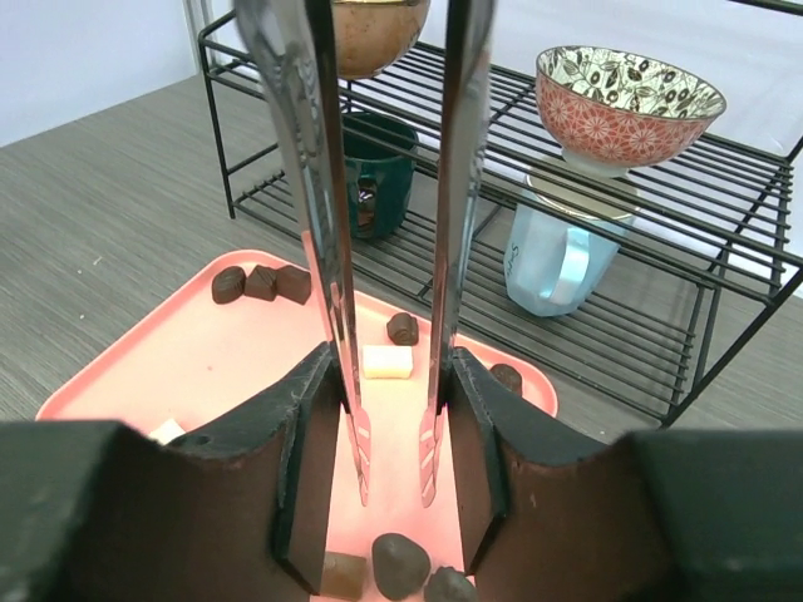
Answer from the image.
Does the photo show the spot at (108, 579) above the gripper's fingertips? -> No.
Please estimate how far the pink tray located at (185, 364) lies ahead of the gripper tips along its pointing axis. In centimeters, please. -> That'd be 11.2 cm.
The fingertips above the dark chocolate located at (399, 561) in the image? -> Yes.
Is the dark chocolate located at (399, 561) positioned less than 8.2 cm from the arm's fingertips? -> No
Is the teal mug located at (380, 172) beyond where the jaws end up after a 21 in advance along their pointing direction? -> No
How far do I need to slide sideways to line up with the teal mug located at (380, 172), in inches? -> It comes to 0.7 in left.
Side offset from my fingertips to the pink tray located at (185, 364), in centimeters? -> Should be 15.8 cm left.
